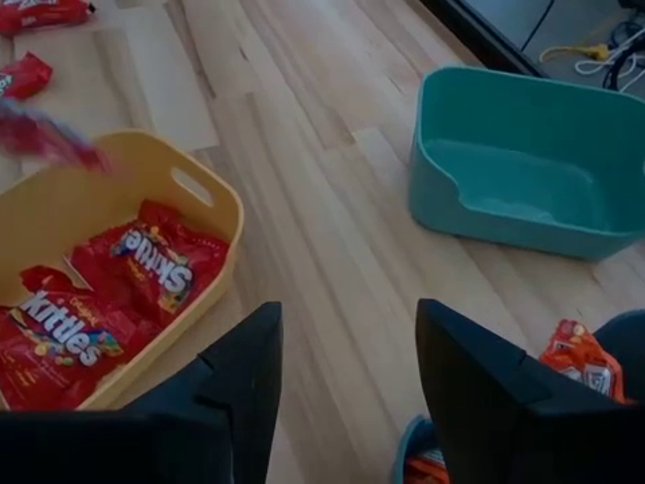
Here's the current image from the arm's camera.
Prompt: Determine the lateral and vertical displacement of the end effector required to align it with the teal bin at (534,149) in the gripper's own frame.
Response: The in-plane displacement between the gripper axis and the teal bin at (534,149) amounts to 16.1 centimetres to the right and 0.9 centimetres up.

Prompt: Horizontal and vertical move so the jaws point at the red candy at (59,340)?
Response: The end effector points straight at the red candy at (59,340) after shifting 12.5 centimetres to the left and 6.0 centimetres down.

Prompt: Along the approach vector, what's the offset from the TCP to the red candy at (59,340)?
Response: The forward offset of the red candy at (59,340) from the gripper's fingertips along the gripper's pointing direction is 8.3 centimetres.

